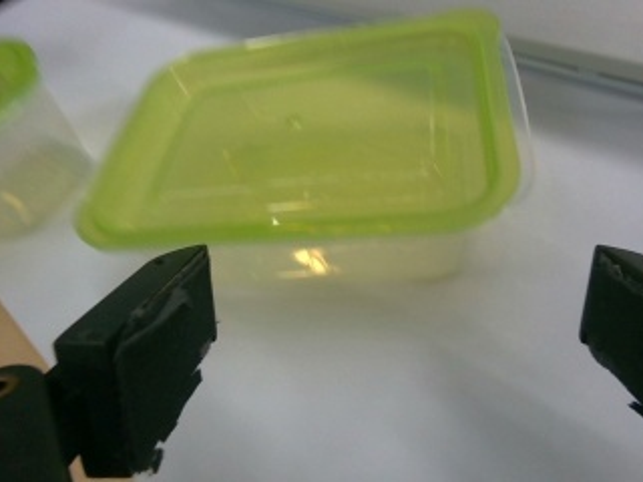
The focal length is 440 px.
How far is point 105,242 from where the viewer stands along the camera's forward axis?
0.155 metres

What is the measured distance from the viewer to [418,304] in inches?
6.50

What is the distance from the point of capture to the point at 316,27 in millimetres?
296

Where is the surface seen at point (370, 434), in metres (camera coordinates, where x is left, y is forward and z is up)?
(-0.016, 0.143, -0.064)

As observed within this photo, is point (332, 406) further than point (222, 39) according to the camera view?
No

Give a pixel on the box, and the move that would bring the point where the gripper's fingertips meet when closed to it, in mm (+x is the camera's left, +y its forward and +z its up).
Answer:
(306, 151), offset (26, 113, 52)

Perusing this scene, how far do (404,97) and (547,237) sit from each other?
108 mm

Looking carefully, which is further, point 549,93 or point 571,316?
point 549,93

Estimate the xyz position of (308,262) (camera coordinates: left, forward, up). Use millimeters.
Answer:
(5, 189, -9)

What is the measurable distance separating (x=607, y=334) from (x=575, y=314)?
73 millimetres

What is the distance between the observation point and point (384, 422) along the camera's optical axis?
14.4 cm

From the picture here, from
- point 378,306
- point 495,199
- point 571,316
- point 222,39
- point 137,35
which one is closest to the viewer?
point 495,199

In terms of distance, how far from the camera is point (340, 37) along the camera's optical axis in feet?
0.620

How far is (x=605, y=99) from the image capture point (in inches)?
7.65

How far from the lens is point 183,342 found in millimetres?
81

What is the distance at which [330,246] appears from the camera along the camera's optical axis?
0.191m

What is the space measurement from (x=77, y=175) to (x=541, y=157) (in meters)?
0.255

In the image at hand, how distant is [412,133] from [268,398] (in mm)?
138
